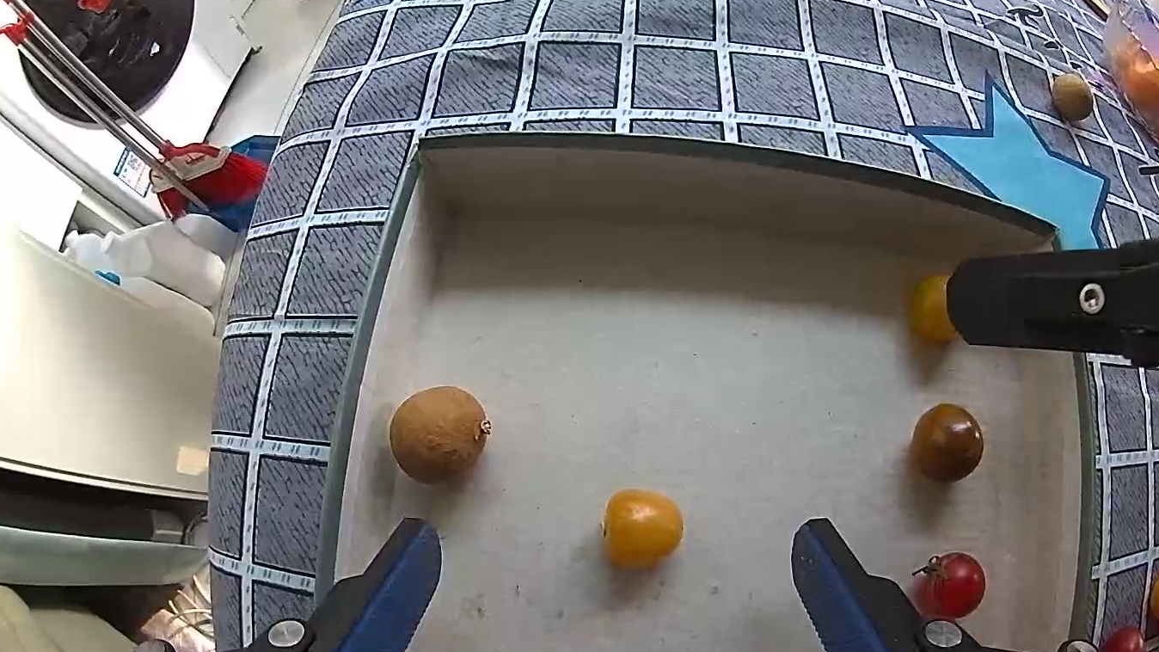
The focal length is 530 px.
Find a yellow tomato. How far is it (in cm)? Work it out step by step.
Location: (641, 526)
Edge pixels: (602, 529), (683, 529)
Apparent span = 683 - 602 = 81 px
True span ≈ 2.0 cm
Distance from the camera = focal length × true span / apparent span = 530 × 2.0 / 81 = 13.1 cm
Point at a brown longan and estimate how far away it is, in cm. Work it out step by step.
Location: (438, 433)
Edge pixels: (433, 387), (446, 481)
Apparent span = √((446 - 433)² + (481 - 387)²) = 95 px
True span ≈ 2.4 cm
Distance from the camera = focal length × true span / apparent span = 530 × 2.4 / 95 = 13.4 cm
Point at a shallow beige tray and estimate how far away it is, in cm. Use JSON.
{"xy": [697, 275], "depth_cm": 15.6}
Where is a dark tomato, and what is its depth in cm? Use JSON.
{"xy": [946, 440], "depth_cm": 12.4}
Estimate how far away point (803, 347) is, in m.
0.150
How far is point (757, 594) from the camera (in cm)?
13.3
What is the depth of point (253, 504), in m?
0.142
